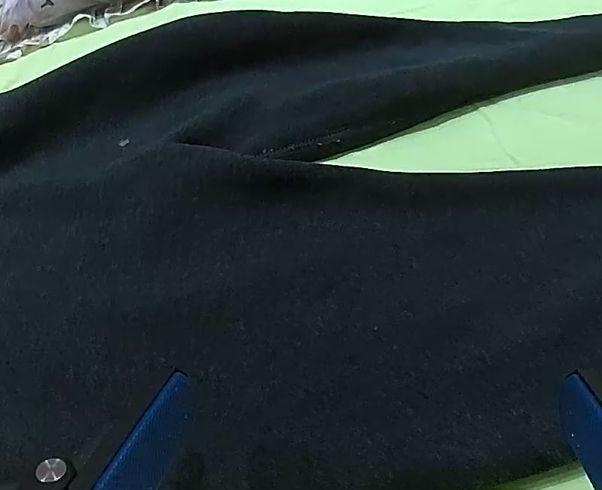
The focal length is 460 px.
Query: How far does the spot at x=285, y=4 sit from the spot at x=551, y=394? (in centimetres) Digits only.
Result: 39.5
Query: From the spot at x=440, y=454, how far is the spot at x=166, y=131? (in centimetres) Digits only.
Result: 22.0
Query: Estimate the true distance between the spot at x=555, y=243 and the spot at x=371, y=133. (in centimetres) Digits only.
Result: 12.0
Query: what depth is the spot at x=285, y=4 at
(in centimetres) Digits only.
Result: 39.9
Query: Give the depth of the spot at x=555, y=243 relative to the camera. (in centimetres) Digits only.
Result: 17.6
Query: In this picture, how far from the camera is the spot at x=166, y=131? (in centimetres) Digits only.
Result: 26.0
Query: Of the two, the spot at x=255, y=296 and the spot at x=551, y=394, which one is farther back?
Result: spot at x=255, y=296
